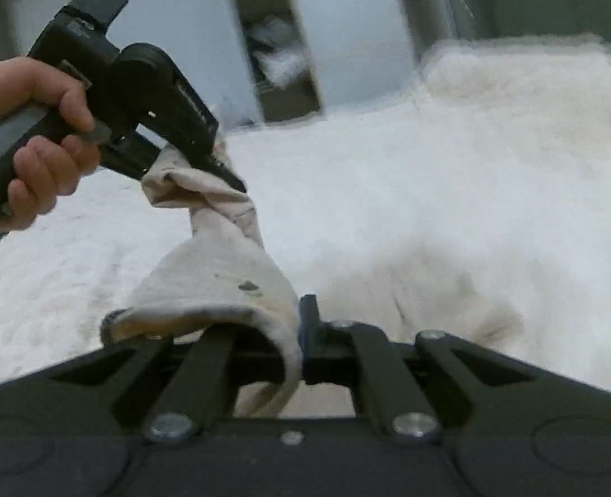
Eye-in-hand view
Which sits closer to the camera, the point at [505, 266] or the point at [58, 20], in this frame?
The point at [58, 20].
When you look at this picture and think about how far things are from the camera, which would you say is nearer, the point at [609, 345] or the point at [260, 362]?
The point at [260, 362].
Please report the distance between the lens and the point at [44, 429]. Answer in centimeters. Round it.
5 centimetres.
How much depth separates the point at [174, 398] from the point at [37, 359], in centimeters? Round it.
34 centimetres.
